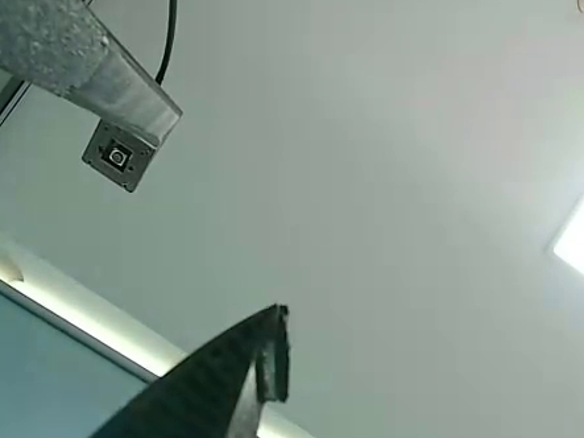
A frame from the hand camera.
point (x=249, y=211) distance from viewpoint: 905 millimeters
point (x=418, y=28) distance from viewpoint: 880 millimeters
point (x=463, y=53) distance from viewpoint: 879 millimeters
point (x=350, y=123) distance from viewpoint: 891 millimeters
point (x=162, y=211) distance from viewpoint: 910 millimeters
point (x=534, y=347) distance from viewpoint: 902 millimeters
